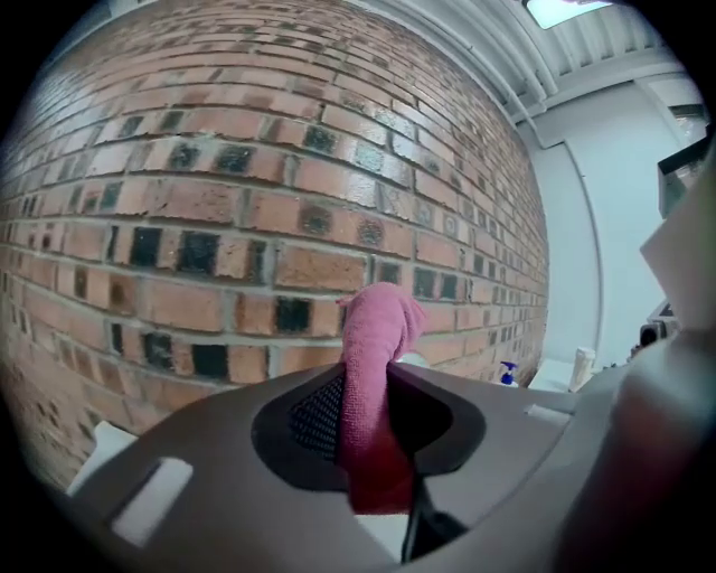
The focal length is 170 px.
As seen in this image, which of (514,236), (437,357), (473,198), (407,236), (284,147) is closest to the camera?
(284,147)

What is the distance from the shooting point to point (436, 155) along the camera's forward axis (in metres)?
0.288

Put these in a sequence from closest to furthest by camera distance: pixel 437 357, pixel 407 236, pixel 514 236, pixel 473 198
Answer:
1. pixel 407 236
2. pixel 437 357
3. pixel 473 198
4. pixel 514 236

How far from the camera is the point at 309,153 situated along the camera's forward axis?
0.187 meters

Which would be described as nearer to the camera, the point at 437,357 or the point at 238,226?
the point at 238,226

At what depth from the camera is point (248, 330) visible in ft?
0.550

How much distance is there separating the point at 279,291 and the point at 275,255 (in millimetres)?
41

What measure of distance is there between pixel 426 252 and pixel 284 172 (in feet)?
0.790

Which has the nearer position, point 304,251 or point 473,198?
point 304,251

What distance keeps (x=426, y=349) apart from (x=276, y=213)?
1.018ft

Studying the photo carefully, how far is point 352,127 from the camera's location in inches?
8.28

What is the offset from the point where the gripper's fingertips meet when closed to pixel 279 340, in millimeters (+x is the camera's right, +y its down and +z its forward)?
(-103, 13, 72)

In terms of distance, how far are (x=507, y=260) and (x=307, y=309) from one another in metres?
0.576

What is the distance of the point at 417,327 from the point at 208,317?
0.212 metres

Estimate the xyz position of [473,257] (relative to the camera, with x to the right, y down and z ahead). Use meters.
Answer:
(0.254, -0.058, 0.334)

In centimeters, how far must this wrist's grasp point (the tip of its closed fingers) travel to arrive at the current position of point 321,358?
11.7

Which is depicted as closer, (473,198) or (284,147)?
(284,147)

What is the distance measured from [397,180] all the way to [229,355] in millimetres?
338

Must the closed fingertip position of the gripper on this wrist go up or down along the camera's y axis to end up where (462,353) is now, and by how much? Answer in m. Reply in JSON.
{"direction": "down", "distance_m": 0.101}

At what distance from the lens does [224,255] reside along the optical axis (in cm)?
15.5

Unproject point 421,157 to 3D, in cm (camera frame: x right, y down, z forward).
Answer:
(11.7, -24.3, 26.9)

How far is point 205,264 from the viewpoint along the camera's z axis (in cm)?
14.6

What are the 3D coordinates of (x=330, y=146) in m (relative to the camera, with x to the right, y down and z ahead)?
(-0.042, -0.195, 0.198)

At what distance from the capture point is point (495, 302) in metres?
0.386

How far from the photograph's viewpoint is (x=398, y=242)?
0.809 ft

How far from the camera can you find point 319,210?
0.197 meters

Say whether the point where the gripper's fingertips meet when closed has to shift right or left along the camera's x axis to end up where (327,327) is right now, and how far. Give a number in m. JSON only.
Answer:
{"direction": "left", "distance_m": 0.049}
